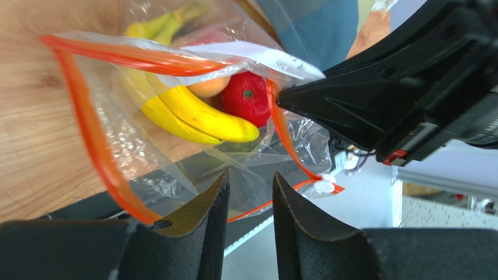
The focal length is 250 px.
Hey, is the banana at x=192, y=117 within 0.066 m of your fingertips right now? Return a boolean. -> False
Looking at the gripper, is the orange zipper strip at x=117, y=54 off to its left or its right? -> Left
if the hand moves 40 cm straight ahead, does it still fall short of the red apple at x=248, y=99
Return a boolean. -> False
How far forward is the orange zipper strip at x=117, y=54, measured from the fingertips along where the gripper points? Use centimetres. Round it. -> Roughly 3 cm
